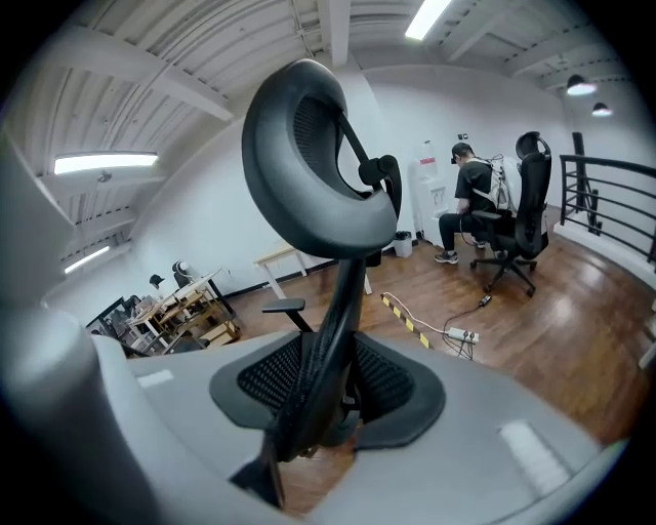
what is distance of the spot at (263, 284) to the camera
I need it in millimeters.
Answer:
2569 millimeters, roughly.
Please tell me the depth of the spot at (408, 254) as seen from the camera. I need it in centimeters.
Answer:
I'd say 183 centimeters.
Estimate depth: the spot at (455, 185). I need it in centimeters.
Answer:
It's roughly 179 centimeters from the lens.
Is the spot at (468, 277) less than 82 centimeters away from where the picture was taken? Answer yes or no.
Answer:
no
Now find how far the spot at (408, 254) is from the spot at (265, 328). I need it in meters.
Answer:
About 1.93 meters, straight-line.
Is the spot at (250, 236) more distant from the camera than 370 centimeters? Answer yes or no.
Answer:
no
